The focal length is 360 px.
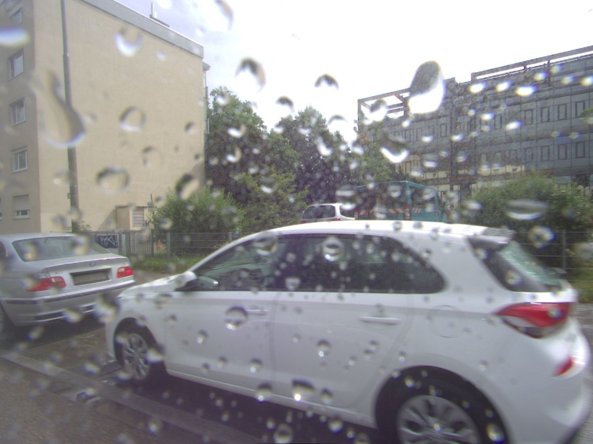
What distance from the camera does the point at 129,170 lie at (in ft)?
82.5

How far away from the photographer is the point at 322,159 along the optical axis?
43.0 meters

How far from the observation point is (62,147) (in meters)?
21.6

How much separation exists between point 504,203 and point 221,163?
24893 millimetres

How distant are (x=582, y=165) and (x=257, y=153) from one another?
103 feet

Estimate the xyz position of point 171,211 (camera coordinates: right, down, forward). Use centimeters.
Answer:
(-464, -39, 1345)

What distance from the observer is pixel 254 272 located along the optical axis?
2.75 meters

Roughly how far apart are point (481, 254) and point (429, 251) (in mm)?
281

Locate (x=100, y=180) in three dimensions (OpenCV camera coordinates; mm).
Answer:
(-12648, -2590, 23529)

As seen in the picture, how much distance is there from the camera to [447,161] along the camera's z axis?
42.7 meters

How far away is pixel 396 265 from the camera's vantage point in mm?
2277

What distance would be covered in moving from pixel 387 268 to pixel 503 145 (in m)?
43.8

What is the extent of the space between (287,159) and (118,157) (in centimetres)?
1961

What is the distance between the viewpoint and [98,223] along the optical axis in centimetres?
2334

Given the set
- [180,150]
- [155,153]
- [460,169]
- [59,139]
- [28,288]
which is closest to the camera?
[28,288]

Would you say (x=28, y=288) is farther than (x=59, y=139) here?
No

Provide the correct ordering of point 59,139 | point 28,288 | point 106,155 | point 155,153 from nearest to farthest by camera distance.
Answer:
1. point 28,288
2. point 59,139
3. point 106,155
4. point 155,153

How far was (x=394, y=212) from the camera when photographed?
1196 centimetres

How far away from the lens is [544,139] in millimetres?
37391

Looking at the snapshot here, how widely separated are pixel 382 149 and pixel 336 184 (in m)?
26.9

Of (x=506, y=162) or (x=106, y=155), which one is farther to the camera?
(x=506, y=162)

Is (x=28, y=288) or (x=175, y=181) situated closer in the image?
(x=28, y=288)

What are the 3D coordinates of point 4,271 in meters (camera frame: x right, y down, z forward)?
(-3.89, 0.63, 4.81)
